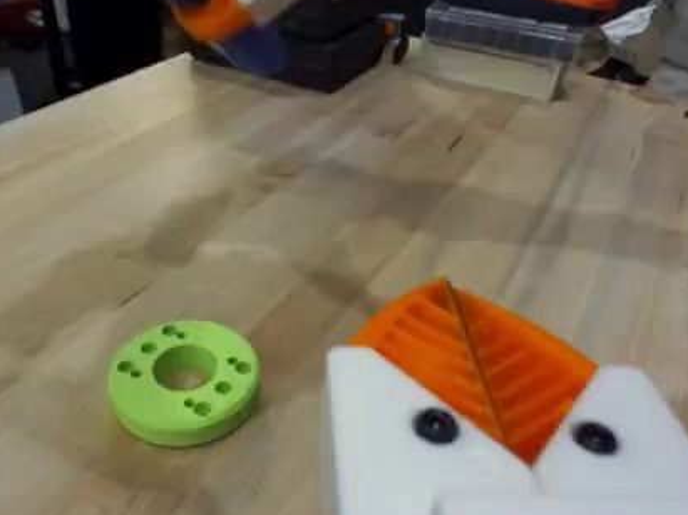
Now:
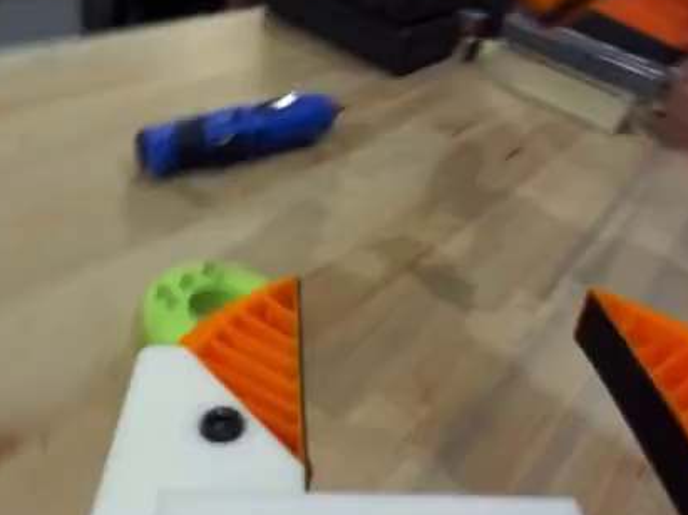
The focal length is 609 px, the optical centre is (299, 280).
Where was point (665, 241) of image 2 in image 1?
[618, 195]
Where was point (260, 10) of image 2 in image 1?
[185, 58]
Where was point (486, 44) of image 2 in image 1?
[411, 41]
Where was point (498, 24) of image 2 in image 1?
[420, 19]
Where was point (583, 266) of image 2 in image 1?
[541, 240]
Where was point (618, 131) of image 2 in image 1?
[553, 98]
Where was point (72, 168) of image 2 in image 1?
[22, 254]
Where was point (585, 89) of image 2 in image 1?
[512, 65]
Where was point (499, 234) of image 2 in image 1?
[454, 227]
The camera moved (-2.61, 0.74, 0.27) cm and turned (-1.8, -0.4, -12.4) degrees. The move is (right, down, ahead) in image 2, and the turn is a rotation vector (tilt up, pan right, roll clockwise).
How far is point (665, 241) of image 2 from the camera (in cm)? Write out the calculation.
Match in image 1: (618, 195)
Lens distortion: small
With the camera's turn undone = (618, 195) rotated by (1.8, 0.4, 12.4) degrees = (637, 247)
Disparity in x = 637 − 665 = -28 px
Pixels from centre = 637 − 299 = 338 px
Depth = (focal length × move right − pixels from centre × move ahead) ÷ disparity = (609 × (-2.61) − 338 × 0.27) ÷ (-28) = (-1589.49 − 91.26) ÷ (-28) = -1680.75 ÷ (-28) = 60.0 cm
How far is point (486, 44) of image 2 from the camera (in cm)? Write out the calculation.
Match in image 1: (411, 41)
Lens distortion: small
With the camera's turn undone = (411, 41) rotated by (1.8, 0.4, 12.4) degrees = (468, 49)
Disparity in x = 468 − 486 = -18 px
Pixels from centre = 468 − 299 = 169 px
Depth = (focal length × move right − pixels from centre × move ahead) ÷ disparity = (609 × (-2.61) − 169 × 0.27) ÷ (-18) = (-1589.49 − 45.63) ÷ (-18) = -1635.12 ÷ (-18) = 90.8 cm
